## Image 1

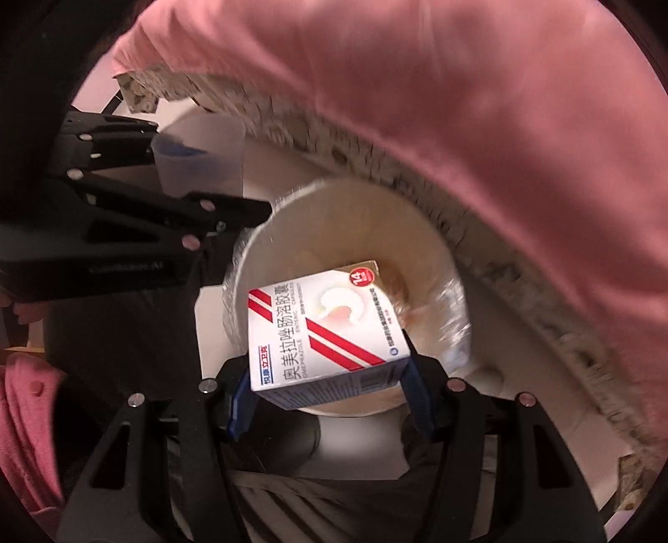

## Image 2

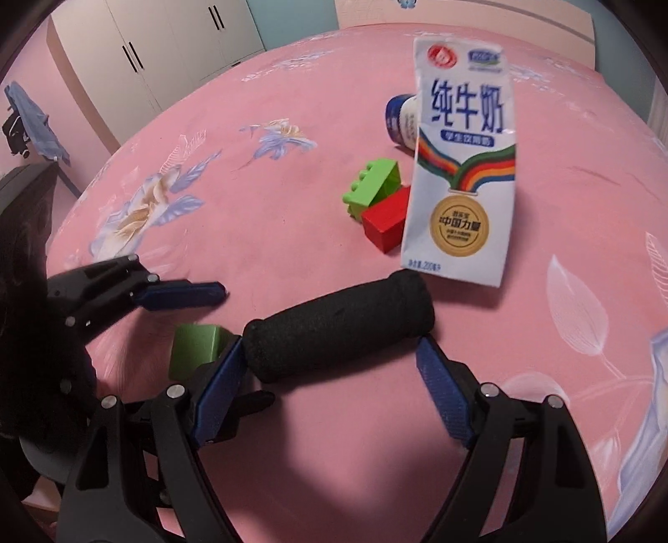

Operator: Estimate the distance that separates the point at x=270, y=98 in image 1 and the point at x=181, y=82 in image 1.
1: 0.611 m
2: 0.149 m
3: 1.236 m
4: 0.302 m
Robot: 4
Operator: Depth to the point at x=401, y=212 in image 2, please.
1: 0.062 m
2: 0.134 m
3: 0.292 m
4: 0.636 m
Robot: 2
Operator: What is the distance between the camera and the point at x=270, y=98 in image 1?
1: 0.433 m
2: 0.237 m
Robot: 2
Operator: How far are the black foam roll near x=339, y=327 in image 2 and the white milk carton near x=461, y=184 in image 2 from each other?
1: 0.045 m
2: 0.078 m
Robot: 2
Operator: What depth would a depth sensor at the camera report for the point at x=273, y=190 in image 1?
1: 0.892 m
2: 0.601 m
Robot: 2
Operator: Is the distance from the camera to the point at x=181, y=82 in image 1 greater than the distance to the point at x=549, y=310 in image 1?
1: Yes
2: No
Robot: 1
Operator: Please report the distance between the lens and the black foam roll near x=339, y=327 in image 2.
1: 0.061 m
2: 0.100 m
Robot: 2
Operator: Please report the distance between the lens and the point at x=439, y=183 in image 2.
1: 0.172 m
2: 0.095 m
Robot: 2
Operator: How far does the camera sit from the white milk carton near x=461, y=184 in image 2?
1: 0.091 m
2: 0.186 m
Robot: 1
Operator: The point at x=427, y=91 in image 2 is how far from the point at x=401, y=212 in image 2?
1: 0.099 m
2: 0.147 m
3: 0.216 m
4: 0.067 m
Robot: 4
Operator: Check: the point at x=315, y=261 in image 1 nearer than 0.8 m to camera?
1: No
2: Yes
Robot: 2
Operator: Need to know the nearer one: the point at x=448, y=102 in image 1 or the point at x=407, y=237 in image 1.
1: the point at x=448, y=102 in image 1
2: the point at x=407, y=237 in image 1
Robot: 1
